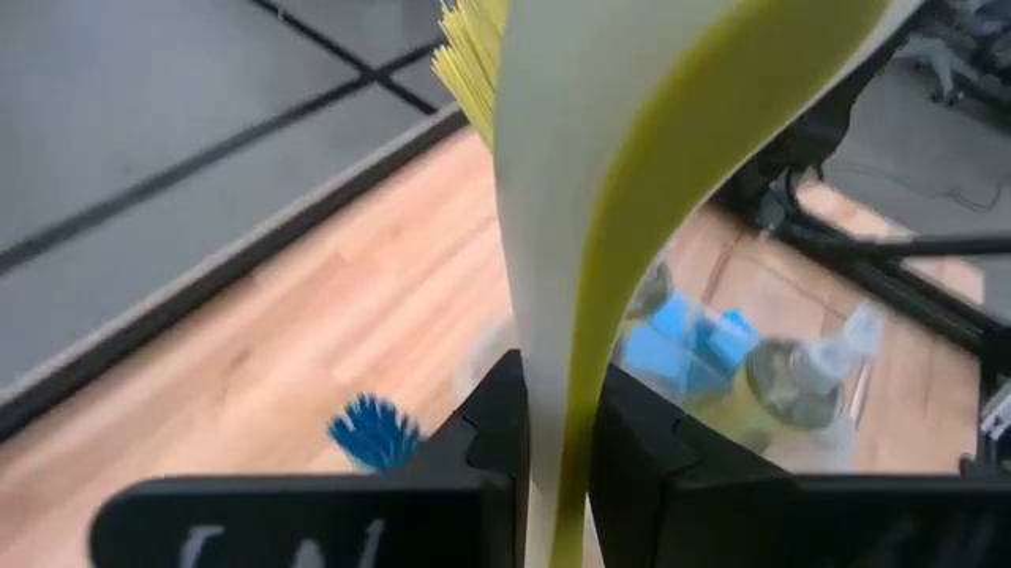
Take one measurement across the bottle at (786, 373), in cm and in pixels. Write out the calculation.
Actual size ≈ 6.2 cm
Edge pixels: (774, 337), (808, 434)
Size in the image = √((808 - 774)² + (434 - 337)²) = 103 px
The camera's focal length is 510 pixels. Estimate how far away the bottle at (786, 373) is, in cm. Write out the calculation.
Distance from the camera = focal length · actual size / size in the image = 510 · 6.2 / 103 = 30.7 cm
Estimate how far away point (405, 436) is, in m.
0.295
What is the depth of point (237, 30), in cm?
212.3
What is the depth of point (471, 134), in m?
0.699
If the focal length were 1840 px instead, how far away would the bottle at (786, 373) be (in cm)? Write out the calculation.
Distance from the camera = focal length · actual size / size in the image = 1840 · 6.2 / 103 = 110.8 cm
